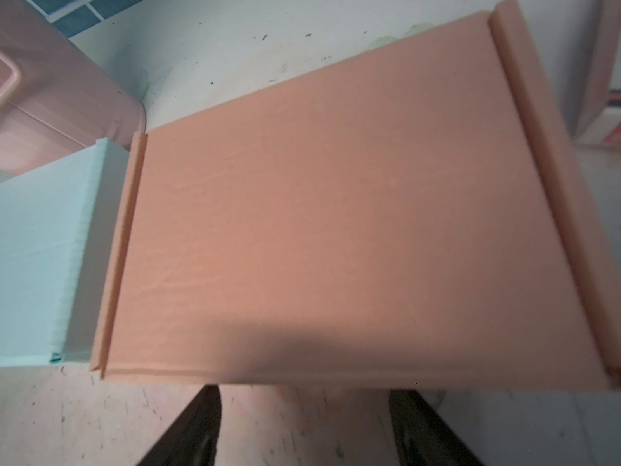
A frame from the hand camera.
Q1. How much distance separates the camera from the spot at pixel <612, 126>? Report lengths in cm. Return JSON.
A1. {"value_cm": 9}

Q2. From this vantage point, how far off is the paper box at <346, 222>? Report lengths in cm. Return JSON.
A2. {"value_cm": 8}

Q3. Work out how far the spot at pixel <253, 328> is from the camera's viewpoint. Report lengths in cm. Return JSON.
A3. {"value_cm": 8}

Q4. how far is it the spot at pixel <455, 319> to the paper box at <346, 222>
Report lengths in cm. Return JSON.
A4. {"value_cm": 4}

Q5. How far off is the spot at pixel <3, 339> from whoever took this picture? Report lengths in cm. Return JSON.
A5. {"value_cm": 12}

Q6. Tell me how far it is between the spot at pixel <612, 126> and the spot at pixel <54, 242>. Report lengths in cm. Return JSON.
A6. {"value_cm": 24}

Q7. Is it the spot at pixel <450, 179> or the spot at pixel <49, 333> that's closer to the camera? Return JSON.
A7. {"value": "spot at pixel <450, 179>"}

